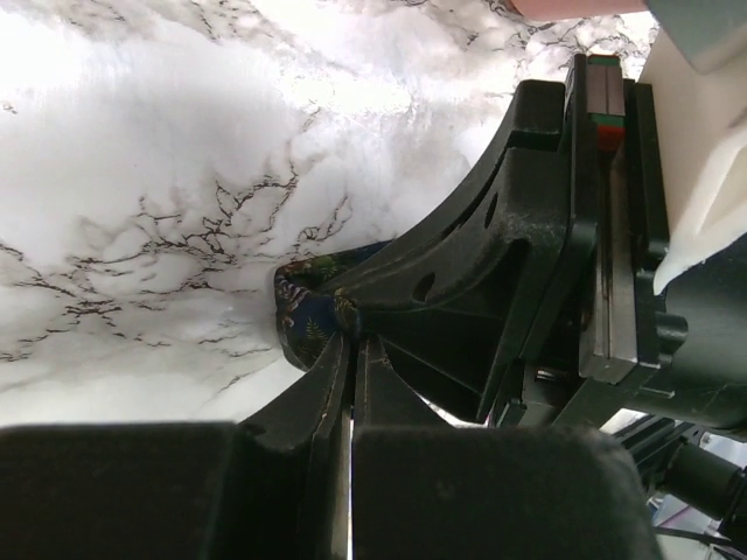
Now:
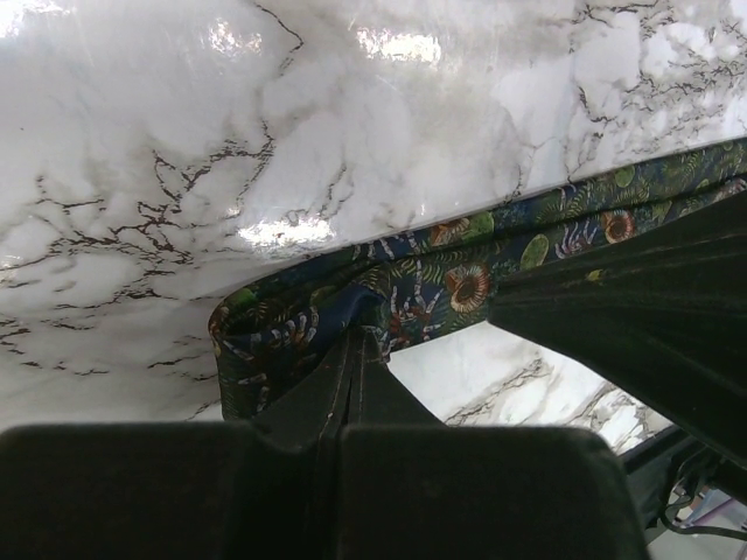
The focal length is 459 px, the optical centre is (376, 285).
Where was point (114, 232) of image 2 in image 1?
[185, 238]
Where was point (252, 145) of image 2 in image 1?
[283, 179]
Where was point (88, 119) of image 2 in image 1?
[176, 159]
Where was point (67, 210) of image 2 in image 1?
[156, 221]
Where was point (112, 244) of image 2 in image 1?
[183, 247]
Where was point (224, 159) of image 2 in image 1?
[263, 188]
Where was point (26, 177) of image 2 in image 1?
[133, 198]
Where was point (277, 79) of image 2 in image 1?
[301, 134]
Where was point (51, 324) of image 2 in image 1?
[136, 305]
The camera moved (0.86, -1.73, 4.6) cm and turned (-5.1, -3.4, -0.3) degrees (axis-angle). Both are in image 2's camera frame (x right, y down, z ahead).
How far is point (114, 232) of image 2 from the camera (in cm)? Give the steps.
In image 1: (185, 238)
Lens distortion: small
Corrected for the turn = (185, 238) rotated by (5.1, 3.4, 0.3) degrees = (214, 197)
Disparity in x = 214 - 114 = 100 px
Pixels from centre = 214 - 376 = -162 px
Depth = (focal length × move right - pixels from centre × move ahead) / disparity = (459 × 0.86 - (-162) × 4.6) / 100 = (394.74 - (-745.2)) / 100 = 1139.94 / 100 = 11.4 cm
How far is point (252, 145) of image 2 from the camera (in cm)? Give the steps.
In image 1: (283, 179)
Lens distortion: small
Corrected for the turn = (283, 179) rotated by (5.1, 3.4, 0.3) degrees = (310, 136)
Disparity in x = 310 - 252 = 58 px
Pixels from centre = 310 - 376 = -66 px
Depth = (focal length × move right - pixels from centre × move ahead) / disparity = (459 × 0.86 - (-66) × 4.6) / 58 = (394.74 - (-303.6)) / 58 = 698.34 / 58 = 12.0 cm
